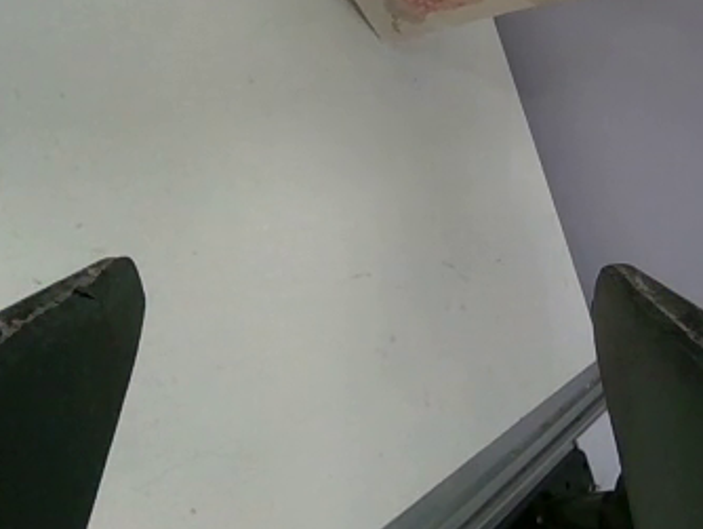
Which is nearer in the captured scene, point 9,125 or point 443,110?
point 9,125

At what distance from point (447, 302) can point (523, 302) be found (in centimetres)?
12.5

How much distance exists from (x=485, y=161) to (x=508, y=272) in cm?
10.6

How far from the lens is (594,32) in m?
0.846

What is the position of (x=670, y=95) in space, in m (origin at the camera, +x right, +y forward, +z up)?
(0.326, 0.816, 0.171)

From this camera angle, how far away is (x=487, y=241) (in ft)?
2.385

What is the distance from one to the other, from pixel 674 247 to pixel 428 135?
0.324 m

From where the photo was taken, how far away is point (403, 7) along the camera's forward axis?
2.078 ft

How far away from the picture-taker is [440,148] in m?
0.703

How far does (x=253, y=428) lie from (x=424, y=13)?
348 mm

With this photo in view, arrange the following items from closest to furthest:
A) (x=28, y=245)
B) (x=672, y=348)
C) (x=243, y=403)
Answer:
(x=672, y=348)
(x=28, y=245)
(x=243, y=403)

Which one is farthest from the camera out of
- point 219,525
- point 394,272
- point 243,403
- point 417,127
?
point 417,127

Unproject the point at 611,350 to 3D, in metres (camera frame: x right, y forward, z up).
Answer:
(0.043, 0.137, -0.014)

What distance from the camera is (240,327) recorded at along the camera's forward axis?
0.486 meters

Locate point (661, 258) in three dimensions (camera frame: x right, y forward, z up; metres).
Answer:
(0.326, 0.854, 0.007)

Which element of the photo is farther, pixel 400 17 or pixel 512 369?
pixel 512 369

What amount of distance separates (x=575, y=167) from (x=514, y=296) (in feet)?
0.725

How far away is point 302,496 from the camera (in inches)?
19.39

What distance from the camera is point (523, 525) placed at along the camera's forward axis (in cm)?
65.0

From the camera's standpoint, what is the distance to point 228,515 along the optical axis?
45.0 cm

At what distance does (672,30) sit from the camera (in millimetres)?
801

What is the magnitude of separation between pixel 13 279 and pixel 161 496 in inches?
5.03

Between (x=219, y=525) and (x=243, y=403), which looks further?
(x=243, y=403)
